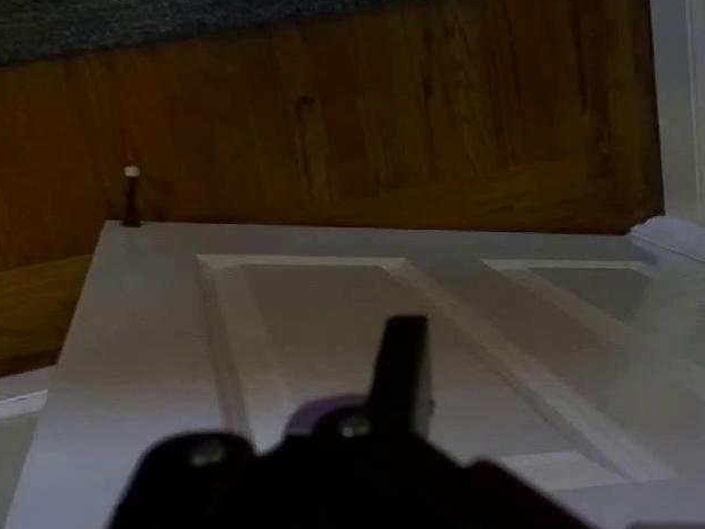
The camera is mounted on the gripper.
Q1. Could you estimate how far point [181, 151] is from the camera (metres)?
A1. Roughly 1.19 m.

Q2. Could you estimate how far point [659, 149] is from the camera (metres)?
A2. Roughly 1.36 m.

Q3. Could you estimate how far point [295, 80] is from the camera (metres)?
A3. Roughly 1.20 m.

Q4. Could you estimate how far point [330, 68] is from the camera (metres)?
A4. Roughly 1.20 m.

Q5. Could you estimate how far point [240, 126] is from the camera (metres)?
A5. Roughly 1.20 m.

